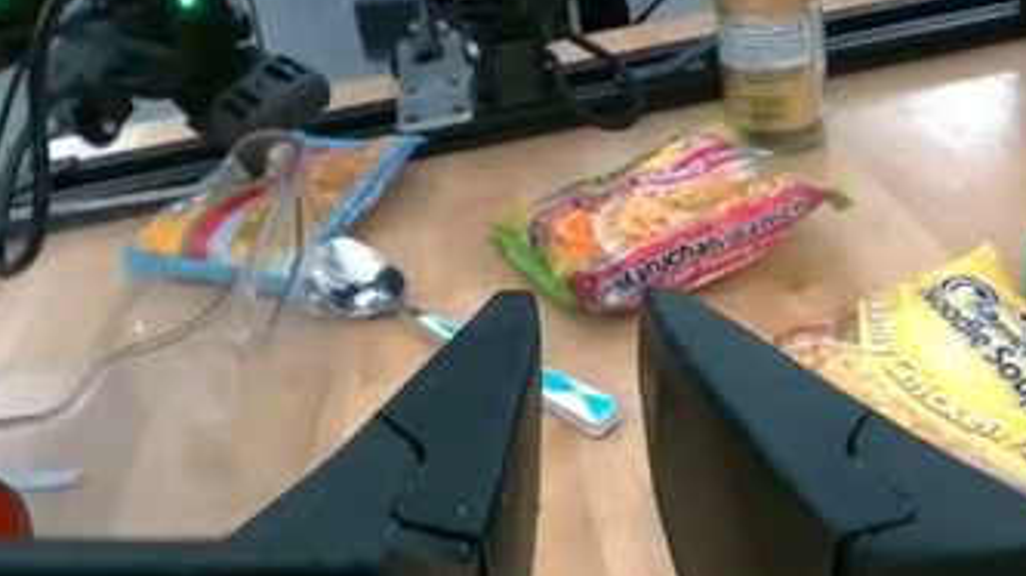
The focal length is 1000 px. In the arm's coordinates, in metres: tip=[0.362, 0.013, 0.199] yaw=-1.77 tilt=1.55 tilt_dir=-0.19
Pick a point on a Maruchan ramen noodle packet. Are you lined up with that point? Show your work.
Maruchan ramen noodle packet: pixel (947, 352)
Spot straight below the gripper: below the image
Gap right in the image ≈ 0.112 m
Gap up in the image ≈ 0.183 m
Image right, in the arm's axes = (cos(yaw), sin(yaw)) = (cos(-1.77), sin(-1.77)) = (-0.198, -0.980)
Image up, in the arm's axes = (-sin(yaw), cos(yaw)) = (0.980, -0.198)
Move = gap right · image right + gap up · image up = 0.112 · (-0.198, -0.980) + 0.183 · (0.980, -0.198) = (0.157, -0.146) m
Goal = tip + move = (0.362, 0.013) + (0.157, -0.146) = (0.519, -0.133) m
Length of the move = √(0.157² + (-0.146)²) = 0.214 m
Lined up (within 0.02 m)? 0.214 ≥ 0.02, so no
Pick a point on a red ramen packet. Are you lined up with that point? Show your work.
Red ramen packet: pixel (667, 223)
Spot straight below the gripper: below the image
Gap right in the image ≈ 0.041 m
Gap up in the image ≈ 0.314 m
Image right, in the arm's axes = (cos(yaw), sin(yaw)) = (cos(-1.77), sin(-1.77)) = (-0.198, -0.980)
Image up, in the arm's axes = (-sin(yaw), cos(yaw)) = (0.980, -0.198)
Move = gap right · image right + gap up · image up = 0.041 · (-0.198, -0.980) + 0.314 · (0.980, -0.198) = (0.300, -0.102) m
Goal = tip + move = (0.362, 0.013) + (0.300, -0.102) = (0.662, -0.089) m
Length of the move = √(0.300² + (-0.102)²) = 0.317 m
Lined up (within 0.02 m)? 0.317 ≥ 0.02, so no
